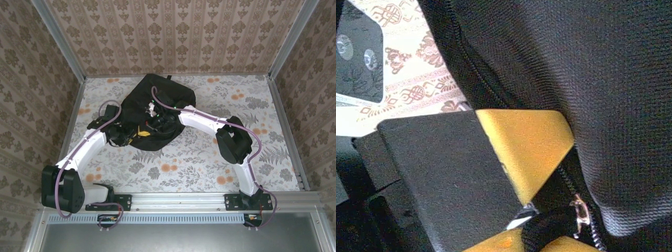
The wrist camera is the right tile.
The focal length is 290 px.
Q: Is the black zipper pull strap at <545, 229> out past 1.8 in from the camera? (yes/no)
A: yes
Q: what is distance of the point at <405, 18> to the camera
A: approximately 473 mm
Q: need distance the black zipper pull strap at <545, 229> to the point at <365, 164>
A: approximately 65 mm
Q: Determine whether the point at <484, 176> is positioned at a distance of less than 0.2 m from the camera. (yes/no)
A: yes
